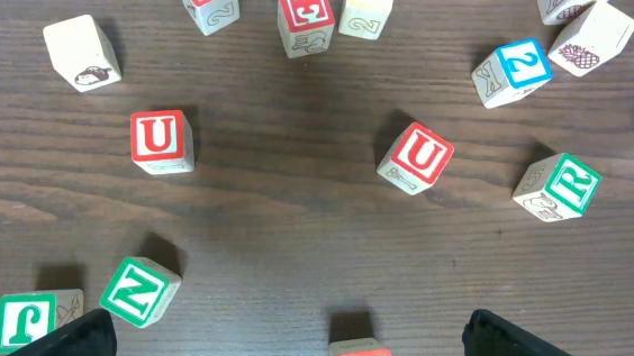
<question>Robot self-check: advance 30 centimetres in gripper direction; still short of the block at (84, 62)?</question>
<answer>no</answer>
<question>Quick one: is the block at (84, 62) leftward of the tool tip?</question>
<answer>yes</answer>
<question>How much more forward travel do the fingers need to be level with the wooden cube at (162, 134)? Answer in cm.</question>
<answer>14 centimetres</answer>
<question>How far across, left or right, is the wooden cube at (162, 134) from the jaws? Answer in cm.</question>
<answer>left by 7 centimetres</answer>
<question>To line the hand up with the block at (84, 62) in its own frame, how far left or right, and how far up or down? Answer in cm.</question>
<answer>left by 12 centimetres; up by 5 centimetres</answer>
